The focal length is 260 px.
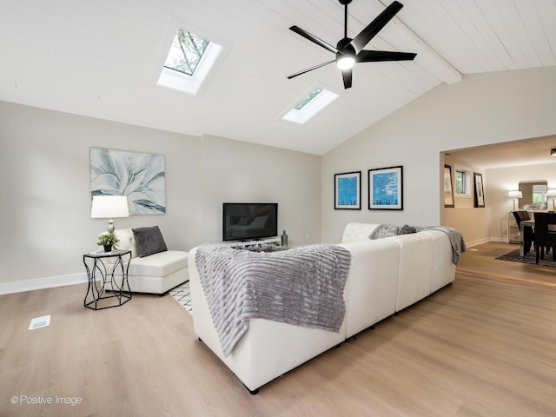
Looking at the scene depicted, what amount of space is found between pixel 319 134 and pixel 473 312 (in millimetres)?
4019

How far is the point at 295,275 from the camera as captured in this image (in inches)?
66.8

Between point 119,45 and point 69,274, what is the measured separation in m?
3.17

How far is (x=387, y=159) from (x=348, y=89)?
1733 mm

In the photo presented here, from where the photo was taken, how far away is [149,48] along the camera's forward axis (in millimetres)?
2871

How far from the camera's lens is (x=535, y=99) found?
3.64 metres

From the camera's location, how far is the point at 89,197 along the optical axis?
12.8 ft

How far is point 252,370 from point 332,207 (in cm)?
515

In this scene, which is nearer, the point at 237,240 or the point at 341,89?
the point at 341,89

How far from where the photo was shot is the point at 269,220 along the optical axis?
5508 mm

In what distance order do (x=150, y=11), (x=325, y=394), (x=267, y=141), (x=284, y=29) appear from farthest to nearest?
(x=267, y=141), (x=284, y=29), (x=150, y=11), (x=325, y=394)

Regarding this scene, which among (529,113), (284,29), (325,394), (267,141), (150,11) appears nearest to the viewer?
(325,394)

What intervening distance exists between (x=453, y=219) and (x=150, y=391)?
6.88 meters

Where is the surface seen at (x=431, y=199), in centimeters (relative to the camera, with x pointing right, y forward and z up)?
(271, 462, 16)

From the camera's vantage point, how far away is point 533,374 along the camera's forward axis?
179 centimetres

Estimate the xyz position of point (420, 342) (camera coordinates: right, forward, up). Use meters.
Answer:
(1.20, 2.20, -1.13)

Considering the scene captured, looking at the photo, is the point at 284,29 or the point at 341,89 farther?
the point at 341,89

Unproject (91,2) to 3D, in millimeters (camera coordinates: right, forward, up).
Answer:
(-1640, 2303, 1816)

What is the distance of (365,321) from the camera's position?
231 centimetres

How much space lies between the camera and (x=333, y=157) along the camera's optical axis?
6.34 m

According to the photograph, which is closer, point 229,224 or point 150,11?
point 150,11

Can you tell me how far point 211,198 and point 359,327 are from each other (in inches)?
136

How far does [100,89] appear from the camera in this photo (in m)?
3.34
